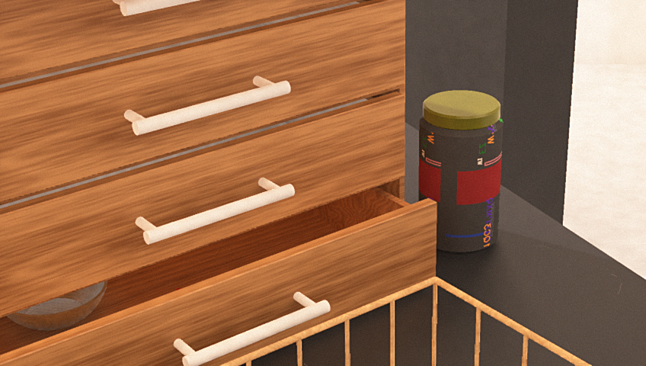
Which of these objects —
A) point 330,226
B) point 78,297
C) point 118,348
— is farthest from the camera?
point 330,226

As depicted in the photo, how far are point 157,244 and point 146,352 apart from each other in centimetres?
9.1

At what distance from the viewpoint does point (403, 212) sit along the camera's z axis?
1.06 meters

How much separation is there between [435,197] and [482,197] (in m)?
0.05

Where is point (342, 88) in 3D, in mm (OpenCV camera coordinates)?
(17, -84, 1029)

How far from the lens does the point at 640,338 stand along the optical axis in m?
1.03

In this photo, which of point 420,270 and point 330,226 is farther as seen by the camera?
point 330,226

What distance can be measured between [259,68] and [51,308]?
312mm

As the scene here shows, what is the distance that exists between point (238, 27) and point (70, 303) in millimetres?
321

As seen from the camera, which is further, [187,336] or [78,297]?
[78,297]

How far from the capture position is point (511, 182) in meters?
2.46

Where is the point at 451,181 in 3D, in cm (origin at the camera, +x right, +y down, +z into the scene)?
(12.7, -0.2, 114.0)

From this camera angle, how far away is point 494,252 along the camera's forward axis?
1182 millimetres

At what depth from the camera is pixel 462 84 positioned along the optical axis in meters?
2.50

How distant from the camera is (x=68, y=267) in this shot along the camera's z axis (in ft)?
3.00

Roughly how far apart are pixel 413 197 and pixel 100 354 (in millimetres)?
502

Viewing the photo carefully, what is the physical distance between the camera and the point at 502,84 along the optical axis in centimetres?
235.5

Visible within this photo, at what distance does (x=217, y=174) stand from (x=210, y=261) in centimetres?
20.3

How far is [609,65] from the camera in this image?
4.15 meters

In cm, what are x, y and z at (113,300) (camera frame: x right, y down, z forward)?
(-19.9, 11.2, 109.3)

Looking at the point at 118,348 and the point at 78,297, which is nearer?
the point at 118,348

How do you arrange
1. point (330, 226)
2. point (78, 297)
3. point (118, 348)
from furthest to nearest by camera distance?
point (330, 226) → point (78, 297) → point (118, 348)

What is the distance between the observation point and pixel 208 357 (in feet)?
3.04
